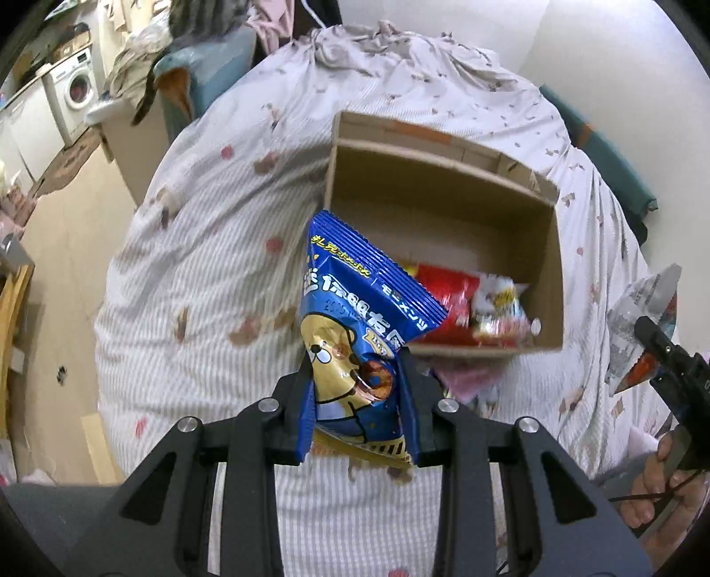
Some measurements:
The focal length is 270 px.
The difference in camera distance, the spot at pixel (224, 262) minus the spot at pixel (372, 346), is eight inches.
Between the spot at pixel (371, 450) and the spot at pixel (293, 385), the distance is two inches.
The spot at pixel (164, 223) has a depth from the camera of eleven inches.
